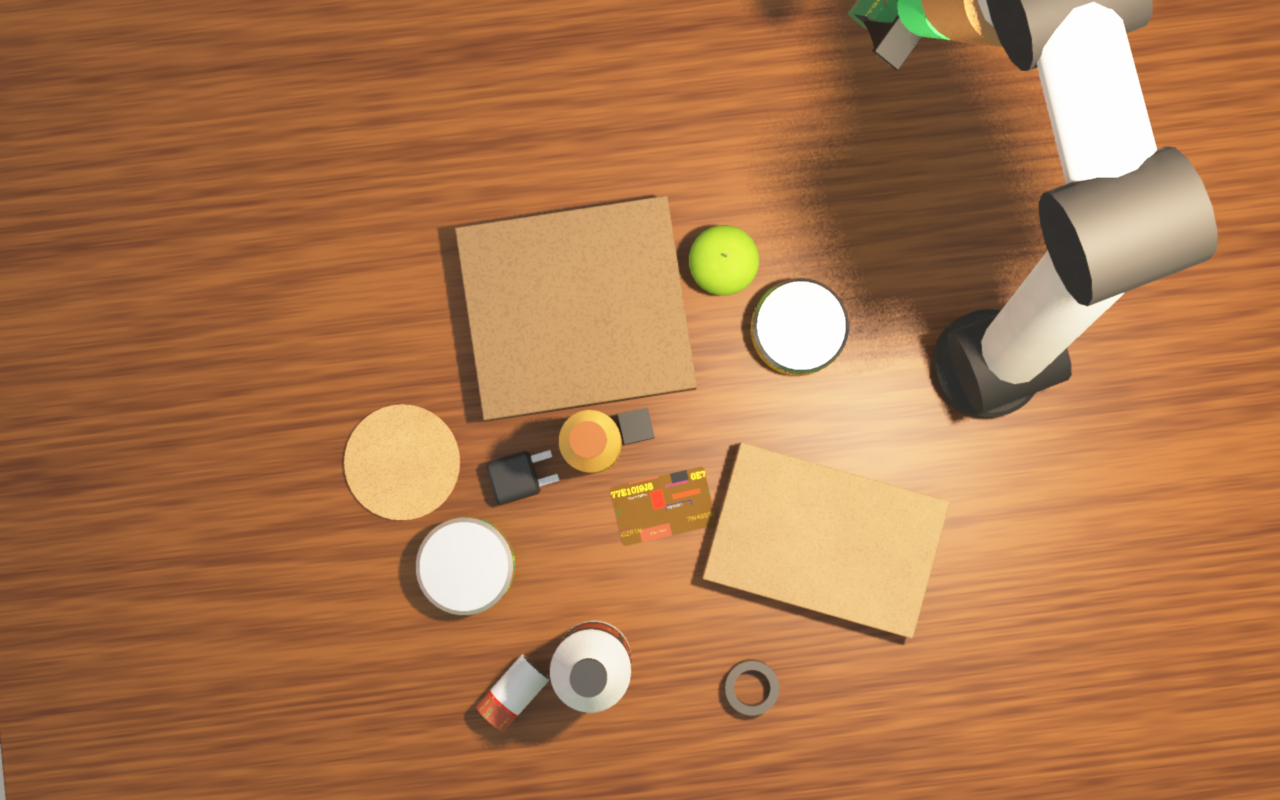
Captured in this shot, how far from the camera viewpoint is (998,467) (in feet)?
5.01

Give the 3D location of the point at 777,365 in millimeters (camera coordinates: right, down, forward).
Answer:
(121, -30, 1500)

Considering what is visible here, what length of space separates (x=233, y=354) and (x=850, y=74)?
2.004 ft

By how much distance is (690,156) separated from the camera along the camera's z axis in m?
1.54

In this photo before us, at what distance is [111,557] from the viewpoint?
1.52 m

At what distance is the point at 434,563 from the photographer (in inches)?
58.61

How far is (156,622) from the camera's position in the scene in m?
1.52

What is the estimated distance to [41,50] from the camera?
1.55 metres

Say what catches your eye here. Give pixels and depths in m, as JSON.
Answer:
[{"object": "charger", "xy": [517, 476], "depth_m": 1.505}, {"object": "card", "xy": [663, 506], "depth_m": 1.526}]

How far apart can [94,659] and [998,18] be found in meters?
0.96

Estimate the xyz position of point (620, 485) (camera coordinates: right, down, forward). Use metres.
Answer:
(-0.017, 0.076, 1.527)

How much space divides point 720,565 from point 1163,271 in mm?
584

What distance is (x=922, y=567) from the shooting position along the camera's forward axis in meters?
1.49

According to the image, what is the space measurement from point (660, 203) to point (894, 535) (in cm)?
35.6

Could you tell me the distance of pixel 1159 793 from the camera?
4.964 feet
